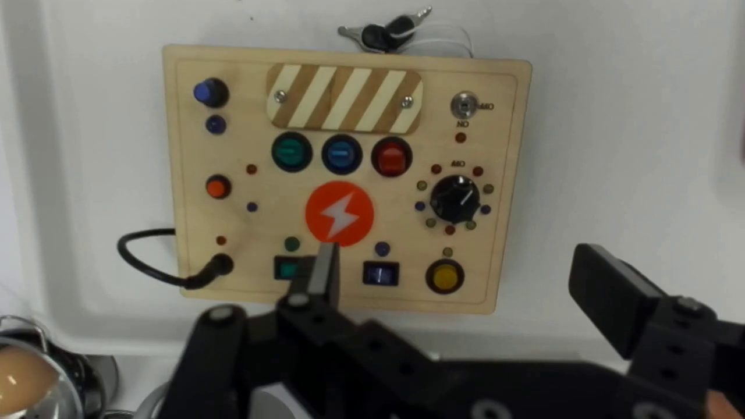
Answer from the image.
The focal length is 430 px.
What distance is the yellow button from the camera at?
The distance from the camera to the yellow button is 246 millimetres.
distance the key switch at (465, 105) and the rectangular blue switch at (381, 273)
The estimated distance from the rectangular blue switch at (381, 273) to the key switch at (465, 105) is 105 millimetres.
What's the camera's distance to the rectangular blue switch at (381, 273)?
The rectangular blue switch at (381, 273) appears at a camera distance of 249 millimetres.
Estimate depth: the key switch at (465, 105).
The depth of the key switch at (465, 105) is 223 millimetres.
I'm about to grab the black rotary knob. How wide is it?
To grasp the black rotary knob, the gripper must open about 26 millimetres.
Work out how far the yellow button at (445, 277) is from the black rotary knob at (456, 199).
Measured point to point, the yellow button and the black rotary knob are 50 millimetres apart.
